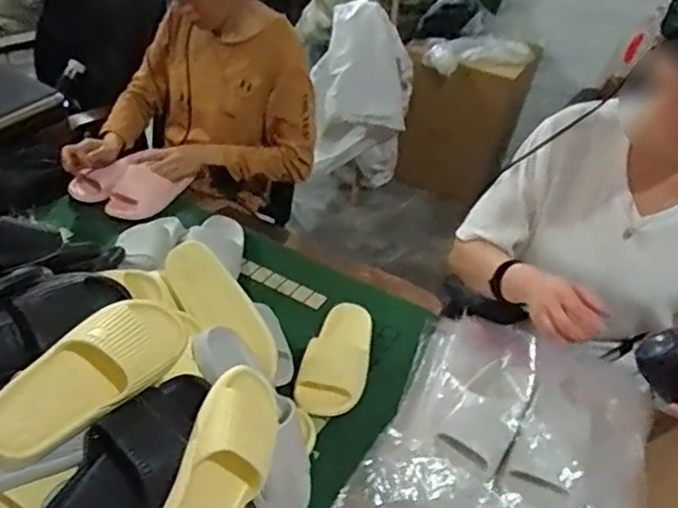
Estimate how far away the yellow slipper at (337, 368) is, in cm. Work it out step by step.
Edge pixels: (352, 303), (320, 419)
True size parallel to the image plane ≈ 19.4 cm
Size in pixels = √((352 − 320)² + (419 − 303)²) = 120 px
Focal length ≈ 630 px
Depth = focal length × true size ÷ size in pixels = 630 × 19.4 ÷ 120 = 101.8 cm
